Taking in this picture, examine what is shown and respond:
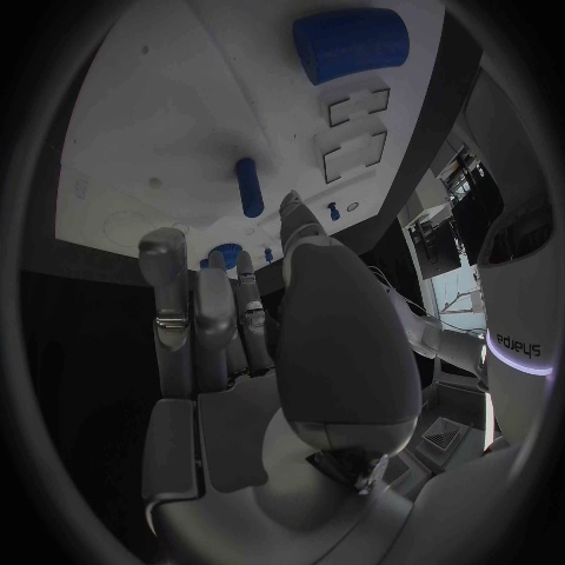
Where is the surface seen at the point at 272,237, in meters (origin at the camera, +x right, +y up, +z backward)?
(-0.010, 0.059, -0.257)

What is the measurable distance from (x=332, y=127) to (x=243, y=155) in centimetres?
7.3

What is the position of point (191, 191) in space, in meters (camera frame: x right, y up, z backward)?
(-0.073, 0.061, -0.113)

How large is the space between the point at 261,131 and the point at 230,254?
167mm

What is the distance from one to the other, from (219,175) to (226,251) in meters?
0.129

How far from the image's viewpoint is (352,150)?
11.7 cm

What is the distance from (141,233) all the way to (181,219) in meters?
0.060

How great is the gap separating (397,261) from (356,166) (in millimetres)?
1443

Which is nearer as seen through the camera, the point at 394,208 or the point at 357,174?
the point at 357,174

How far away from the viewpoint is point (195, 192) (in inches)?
4.56

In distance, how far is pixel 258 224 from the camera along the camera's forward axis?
216 mm

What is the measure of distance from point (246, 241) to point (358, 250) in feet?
1.539

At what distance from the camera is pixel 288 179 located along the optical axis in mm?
158

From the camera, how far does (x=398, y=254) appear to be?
47.63 inches

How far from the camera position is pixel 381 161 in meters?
0.157

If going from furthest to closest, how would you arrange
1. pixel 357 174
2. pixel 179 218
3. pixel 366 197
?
pixel 366 197 → pixel 357 174 → pixel 179 218

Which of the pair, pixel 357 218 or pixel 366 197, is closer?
pixel 366 197

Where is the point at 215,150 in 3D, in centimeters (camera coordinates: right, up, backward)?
(-4.4, 7.4, -9.1)

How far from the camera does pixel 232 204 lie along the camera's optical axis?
14.8 cm

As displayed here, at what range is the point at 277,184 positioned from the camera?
15.9cm

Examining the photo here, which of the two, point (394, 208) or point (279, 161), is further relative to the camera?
point (394, 208)

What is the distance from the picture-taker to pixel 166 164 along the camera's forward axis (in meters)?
0.082

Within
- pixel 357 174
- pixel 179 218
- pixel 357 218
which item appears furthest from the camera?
pixel 357 218
